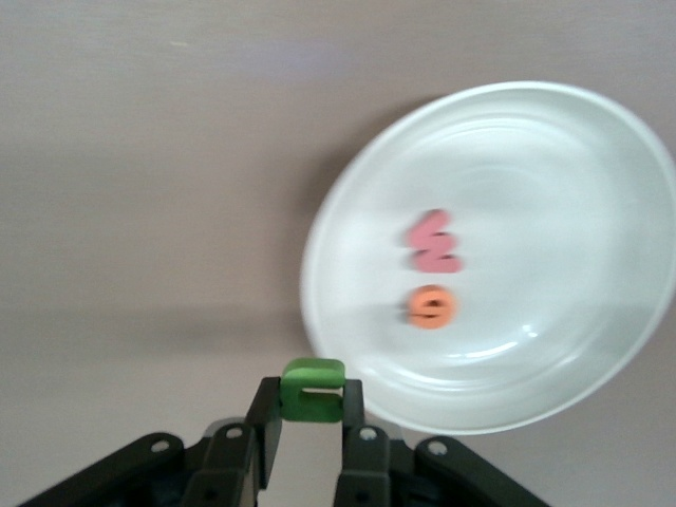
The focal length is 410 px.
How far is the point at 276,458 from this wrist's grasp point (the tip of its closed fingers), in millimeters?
145

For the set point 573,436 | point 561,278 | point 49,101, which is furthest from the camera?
point 573,436

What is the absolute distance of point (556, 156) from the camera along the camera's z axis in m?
0.21

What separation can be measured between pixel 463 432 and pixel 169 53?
0.26m

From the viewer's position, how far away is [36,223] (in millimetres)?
210

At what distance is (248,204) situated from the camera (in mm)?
214

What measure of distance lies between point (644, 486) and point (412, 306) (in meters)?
0.26

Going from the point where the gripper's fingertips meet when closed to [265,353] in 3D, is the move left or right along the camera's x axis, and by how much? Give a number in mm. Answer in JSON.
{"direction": "left", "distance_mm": 35}

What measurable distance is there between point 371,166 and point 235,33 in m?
0.09

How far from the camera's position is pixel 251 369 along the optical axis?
252 mm

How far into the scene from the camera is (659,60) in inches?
7.99

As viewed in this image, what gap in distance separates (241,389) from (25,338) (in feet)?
0.42

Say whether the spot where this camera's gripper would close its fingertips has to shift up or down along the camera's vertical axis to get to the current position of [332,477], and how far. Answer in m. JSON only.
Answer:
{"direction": "down", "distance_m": 0.099}

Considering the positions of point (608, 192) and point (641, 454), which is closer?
point (608, 192)

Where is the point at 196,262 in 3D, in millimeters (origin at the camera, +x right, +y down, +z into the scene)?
(-79, 4, 224)

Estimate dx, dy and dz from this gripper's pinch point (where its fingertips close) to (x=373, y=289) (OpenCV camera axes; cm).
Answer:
(2.9, -4.0, 6.7)

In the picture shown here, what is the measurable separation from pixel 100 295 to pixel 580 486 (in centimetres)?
36.3

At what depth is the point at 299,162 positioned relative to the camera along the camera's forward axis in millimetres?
208

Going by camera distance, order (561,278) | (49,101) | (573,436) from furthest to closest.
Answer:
(573,436) → (561,278) → (49,101)

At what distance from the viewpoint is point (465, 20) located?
0.19m

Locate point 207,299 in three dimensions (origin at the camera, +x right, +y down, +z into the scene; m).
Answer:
(-0.076, 0.025, 0.233)

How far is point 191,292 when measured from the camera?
23.0 cm

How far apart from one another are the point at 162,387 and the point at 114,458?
0.519 ft

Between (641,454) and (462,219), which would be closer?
(462,219)

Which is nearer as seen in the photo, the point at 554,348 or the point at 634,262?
the point at 634,262

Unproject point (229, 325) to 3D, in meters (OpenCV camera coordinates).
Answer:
(-0.065, 0.041, 0.239)

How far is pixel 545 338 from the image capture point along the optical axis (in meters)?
0.25
